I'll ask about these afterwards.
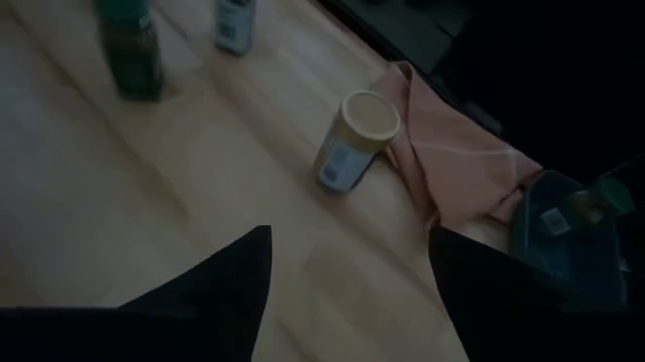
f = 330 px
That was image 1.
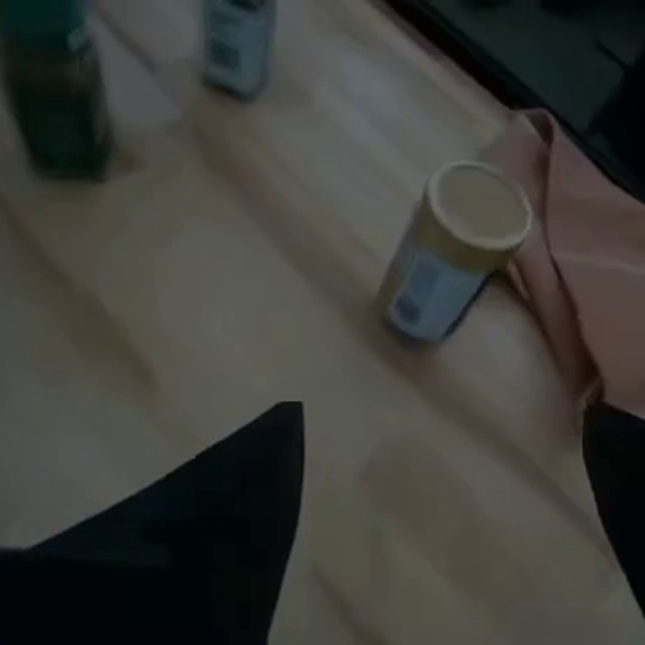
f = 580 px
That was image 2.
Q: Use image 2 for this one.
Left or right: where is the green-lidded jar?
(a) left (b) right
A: a
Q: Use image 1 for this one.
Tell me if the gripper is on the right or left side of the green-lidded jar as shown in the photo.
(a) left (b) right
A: b
